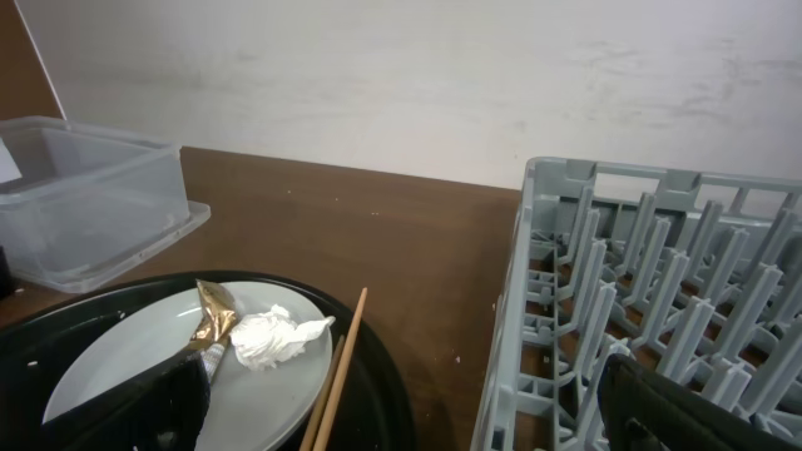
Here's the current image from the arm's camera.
Reaching the grey plate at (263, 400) means the fingers travel 96 mm to the left, 163 mm down and 138 mm forward.
Centering the tool tip on the gold-brown wrapper calls for a sideways translation of 146 mm to the left.
The distance separating the white tissue at (268, 338) from the fingertips is 230 mm.
The forward distance from the fingertips along the approach axis to the gold-brown wrapper is 192 mm.
